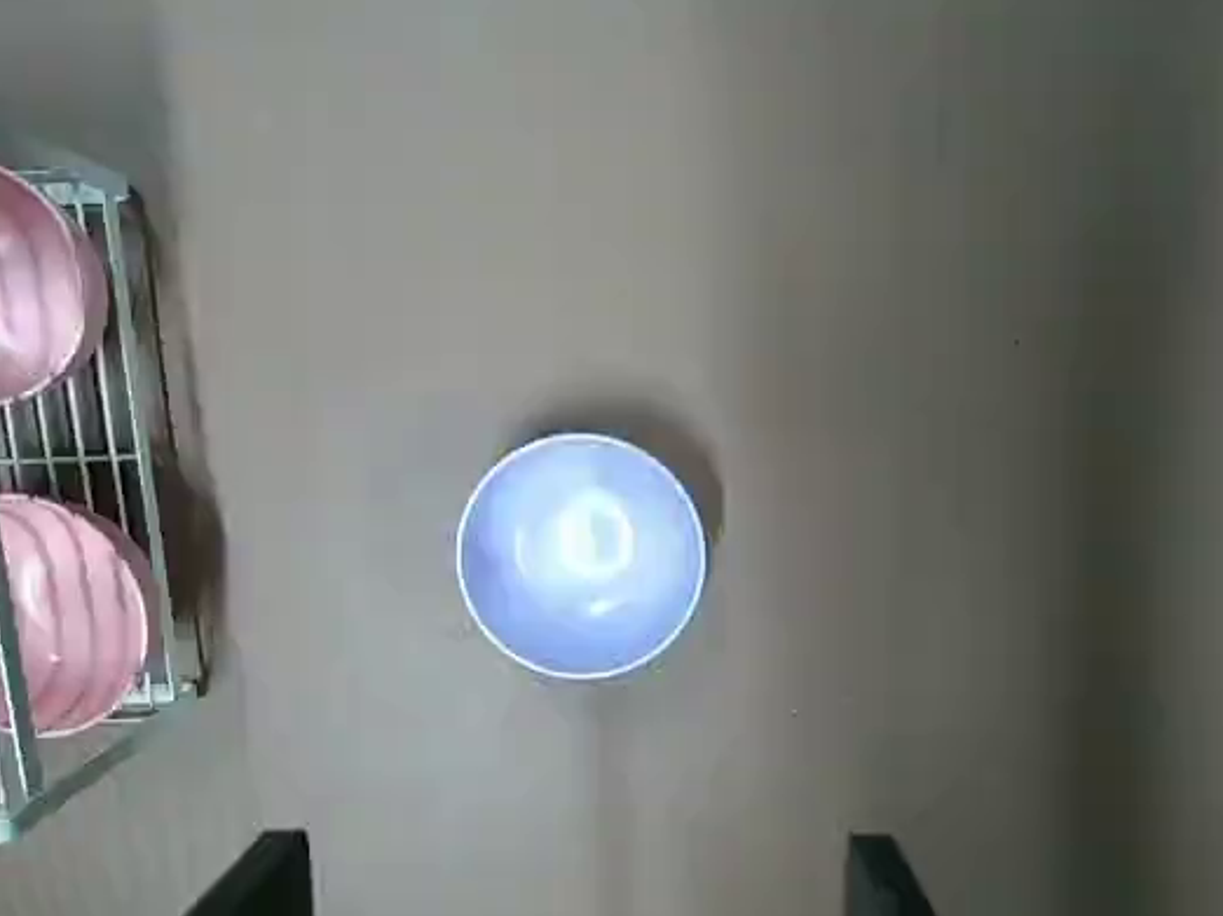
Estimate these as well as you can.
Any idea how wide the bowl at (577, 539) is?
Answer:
13.9 centimetres
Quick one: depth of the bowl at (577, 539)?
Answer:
53.5 centimetres
